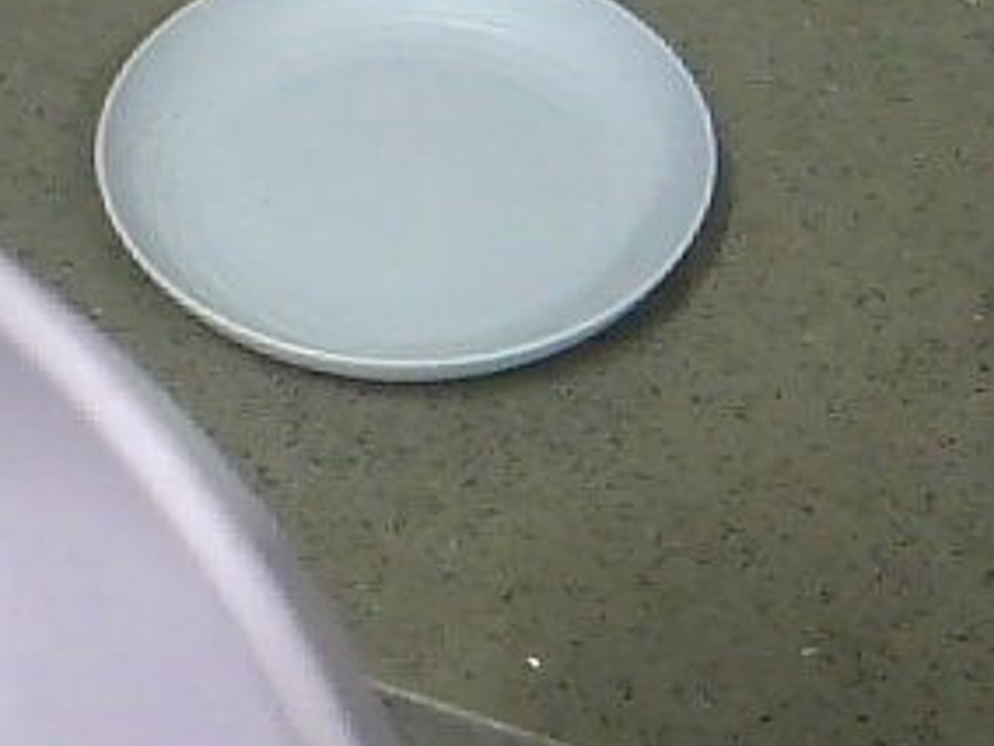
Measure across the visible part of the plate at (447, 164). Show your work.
True size: about 22.0 cm
Endpoints: (96, 164), (715, 164)
Apparent size = 715 - 96 = 619 px
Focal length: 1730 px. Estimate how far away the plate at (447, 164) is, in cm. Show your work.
Depth = focal length * true size / apparent size = 1730 * 22.0 / 619 = 61.5 cm
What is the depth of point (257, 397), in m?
0.591
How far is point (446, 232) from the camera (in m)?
0.624
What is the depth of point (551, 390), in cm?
54.1
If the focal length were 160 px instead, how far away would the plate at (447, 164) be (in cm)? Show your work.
Depth = focal length * true size / apparent size = 160 * 22.0 / 619 = 5.7 cm
